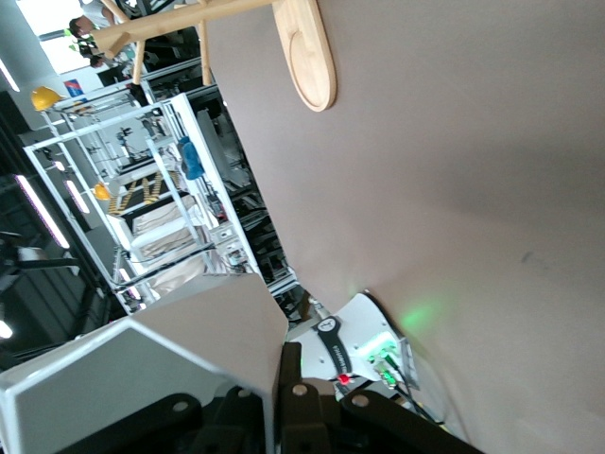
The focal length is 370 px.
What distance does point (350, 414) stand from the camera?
10.6 centimetres

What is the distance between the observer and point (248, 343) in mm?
139

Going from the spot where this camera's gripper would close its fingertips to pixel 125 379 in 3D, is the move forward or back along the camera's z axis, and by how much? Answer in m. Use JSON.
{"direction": "back", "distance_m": 0.020}

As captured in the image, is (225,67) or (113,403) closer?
(113,403)

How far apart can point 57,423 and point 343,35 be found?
1.708 feet

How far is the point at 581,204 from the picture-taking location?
12.13 inches

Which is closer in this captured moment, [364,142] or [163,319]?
[163,319]

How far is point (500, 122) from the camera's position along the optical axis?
0.34 metres

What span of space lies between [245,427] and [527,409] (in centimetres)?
55.9

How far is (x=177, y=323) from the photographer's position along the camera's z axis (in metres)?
0.14

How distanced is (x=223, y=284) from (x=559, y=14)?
298 millimetres

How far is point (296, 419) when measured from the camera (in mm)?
101

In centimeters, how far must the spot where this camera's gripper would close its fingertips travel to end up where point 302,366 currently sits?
67.4

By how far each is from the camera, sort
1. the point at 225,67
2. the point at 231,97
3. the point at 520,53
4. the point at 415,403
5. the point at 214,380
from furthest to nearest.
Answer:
the point at 231,97 > the point at 225,67 > the point at 415,403 > the point at 520,53 > the point at 214,380

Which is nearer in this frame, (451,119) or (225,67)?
(451,119)

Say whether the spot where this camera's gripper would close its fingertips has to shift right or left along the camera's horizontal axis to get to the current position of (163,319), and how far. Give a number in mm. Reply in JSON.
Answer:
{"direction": "left", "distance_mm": 42}

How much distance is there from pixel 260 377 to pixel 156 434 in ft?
0.12

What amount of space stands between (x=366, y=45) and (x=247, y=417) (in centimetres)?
47.3

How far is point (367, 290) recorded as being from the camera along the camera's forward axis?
857 mm

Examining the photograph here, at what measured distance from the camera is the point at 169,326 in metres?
0.13

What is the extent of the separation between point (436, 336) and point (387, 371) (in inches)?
8.29

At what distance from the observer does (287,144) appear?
2.955 feet

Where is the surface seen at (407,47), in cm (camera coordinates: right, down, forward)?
(11.5, -20.2, 40.5)

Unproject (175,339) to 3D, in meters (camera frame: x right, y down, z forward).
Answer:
(-0.045, 0.038, 0.127)

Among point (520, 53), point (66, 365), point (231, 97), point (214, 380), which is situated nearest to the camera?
point (66, 365)

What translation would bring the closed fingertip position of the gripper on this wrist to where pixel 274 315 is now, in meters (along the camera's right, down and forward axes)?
(-0.004, -0.018, 0.014)

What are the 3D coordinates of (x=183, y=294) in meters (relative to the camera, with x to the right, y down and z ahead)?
(-0.053, 0.029, 0.161)
